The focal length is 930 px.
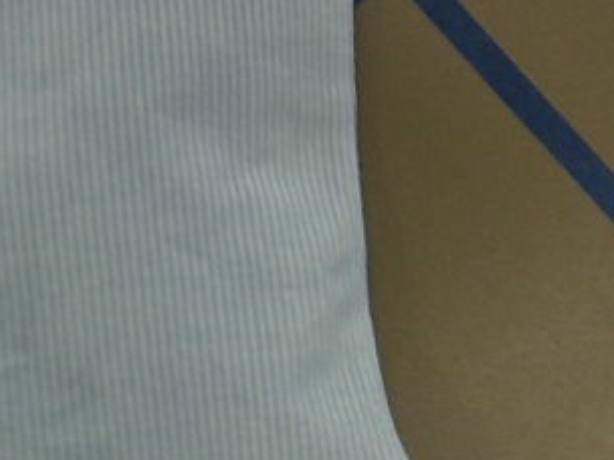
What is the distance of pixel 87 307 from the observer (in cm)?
24.5

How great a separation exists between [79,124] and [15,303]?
0.051 m

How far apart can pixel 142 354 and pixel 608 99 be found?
15.4cm

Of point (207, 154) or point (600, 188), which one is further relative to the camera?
point (600, 188)

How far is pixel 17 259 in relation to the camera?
0.242 m

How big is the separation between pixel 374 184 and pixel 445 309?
0.137 feet

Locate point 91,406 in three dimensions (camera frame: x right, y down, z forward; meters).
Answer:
(-0.058, 0.048, 0.248)

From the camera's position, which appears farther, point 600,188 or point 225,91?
point 600,188

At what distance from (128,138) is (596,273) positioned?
5.58 inches

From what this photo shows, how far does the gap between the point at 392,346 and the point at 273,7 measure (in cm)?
10.2

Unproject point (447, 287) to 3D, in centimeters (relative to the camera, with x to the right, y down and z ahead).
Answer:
(4.0, 1.7, 27.6)

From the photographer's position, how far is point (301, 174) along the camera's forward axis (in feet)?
0.867

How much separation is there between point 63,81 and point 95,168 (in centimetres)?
2.5

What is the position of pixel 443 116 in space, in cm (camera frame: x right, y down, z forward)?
(3.9, -3.3, 27.6)

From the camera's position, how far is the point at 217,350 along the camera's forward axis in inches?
9.97

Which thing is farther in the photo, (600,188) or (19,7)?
(600,188)

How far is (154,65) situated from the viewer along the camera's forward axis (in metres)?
0.250

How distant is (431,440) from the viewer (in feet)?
0.903

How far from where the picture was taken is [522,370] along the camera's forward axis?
0.919ft

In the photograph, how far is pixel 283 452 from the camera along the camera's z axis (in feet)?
0.849

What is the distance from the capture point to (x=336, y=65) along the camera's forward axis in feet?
0.867
